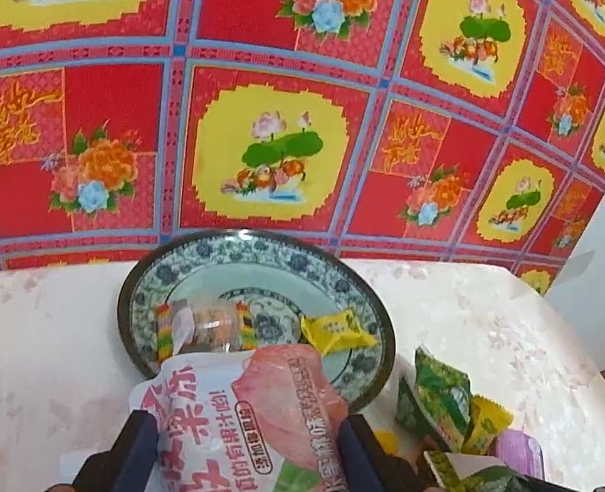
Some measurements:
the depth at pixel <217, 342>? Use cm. Around 19.1 cm.
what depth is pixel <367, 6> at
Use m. It's about 0.232 m away.
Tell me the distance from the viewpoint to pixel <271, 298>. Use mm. Depth: 267 mm.
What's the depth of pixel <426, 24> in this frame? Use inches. Somewhere near 9.8 in.
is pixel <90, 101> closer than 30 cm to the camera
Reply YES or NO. YES
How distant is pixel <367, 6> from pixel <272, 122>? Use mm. That's roughly 112 mm.
